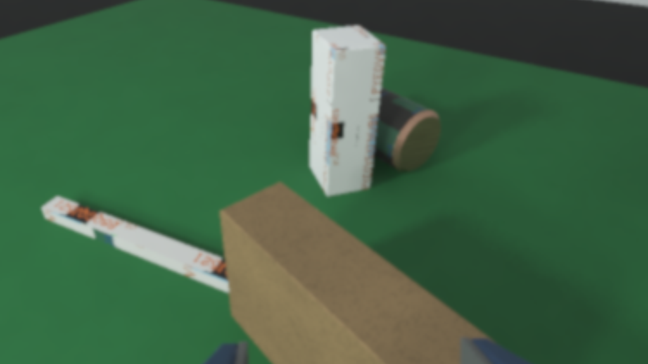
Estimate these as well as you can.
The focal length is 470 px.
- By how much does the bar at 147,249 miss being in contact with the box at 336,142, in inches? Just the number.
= 5
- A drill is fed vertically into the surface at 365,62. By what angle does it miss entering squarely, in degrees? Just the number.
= 90
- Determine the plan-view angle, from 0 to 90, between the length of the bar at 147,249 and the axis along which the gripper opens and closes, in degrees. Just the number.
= 27
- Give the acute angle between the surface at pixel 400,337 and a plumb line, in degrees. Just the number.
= 90
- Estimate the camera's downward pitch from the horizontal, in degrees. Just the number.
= 37
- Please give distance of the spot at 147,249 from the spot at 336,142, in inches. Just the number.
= 7
